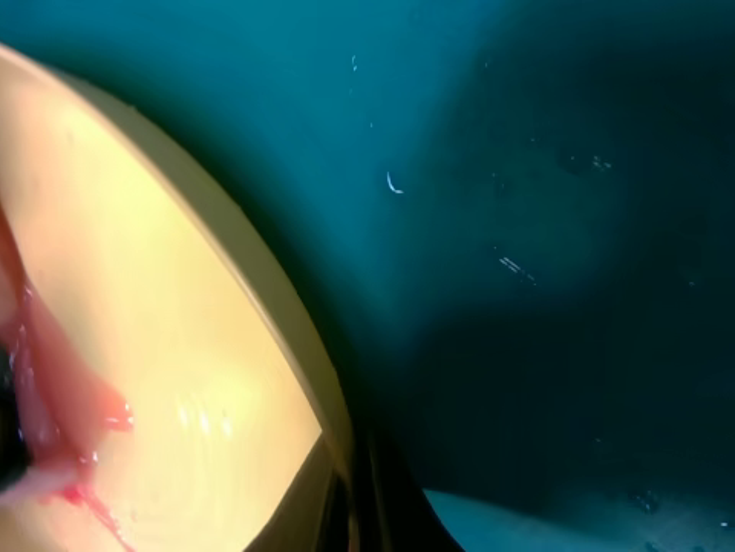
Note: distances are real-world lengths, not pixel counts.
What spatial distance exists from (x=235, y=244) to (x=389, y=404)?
0.141ft

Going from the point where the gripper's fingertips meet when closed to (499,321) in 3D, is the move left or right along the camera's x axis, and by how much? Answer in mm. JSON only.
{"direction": "right", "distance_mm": 24}

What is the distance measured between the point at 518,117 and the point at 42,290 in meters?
0.132

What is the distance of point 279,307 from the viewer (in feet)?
0.315

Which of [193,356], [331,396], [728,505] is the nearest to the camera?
[728,505]

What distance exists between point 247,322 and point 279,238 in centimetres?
2.2

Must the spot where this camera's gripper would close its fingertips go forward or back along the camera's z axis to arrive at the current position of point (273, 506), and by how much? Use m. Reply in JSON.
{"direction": "forward", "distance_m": 0.024}

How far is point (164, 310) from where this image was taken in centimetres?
11.9

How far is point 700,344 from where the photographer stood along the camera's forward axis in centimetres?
6.7

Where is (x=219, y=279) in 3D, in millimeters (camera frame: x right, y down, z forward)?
(-32, 1, 107)

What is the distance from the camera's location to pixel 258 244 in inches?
3.82

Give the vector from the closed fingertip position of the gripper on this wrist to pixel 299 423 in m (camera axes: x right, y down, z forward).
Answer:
(-0.012, -0.003, 0.011)

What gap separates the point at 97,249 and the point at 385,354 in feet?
0.265

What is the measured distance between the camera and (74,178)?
0.119 m

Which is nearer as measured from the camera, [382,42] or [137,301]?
[382,42]

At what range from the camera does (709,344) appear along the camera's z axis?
0.067 metres

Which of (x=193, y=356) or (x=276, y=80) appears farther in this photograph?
(x=193, y=356)

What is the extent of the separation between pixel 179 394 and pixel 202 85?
7.5 centimetres

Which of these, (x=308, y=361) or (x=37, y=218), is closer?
(x=308, y=361)

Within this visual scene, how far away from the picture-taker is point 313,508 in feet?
0.205

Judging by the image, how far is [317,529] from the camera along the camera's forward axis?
58 millimetres

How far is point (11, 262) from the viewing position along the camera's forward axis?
137 mm

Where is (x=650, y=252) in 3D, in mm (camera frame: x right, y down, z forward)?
(38, -3, 67)

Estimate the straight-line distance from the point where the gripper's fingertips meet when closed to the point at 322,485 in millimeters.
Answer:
27

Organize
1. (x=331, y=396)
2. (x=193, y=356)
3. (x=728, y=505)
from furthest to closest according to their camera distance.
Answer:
(x=193, y=356), (x=331, y=396), (x=728, y=505)

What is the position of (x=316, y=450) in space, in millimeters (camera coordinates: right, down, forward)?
(-8, 28, 80)

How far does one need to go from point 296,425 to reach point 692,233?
8.0 cm
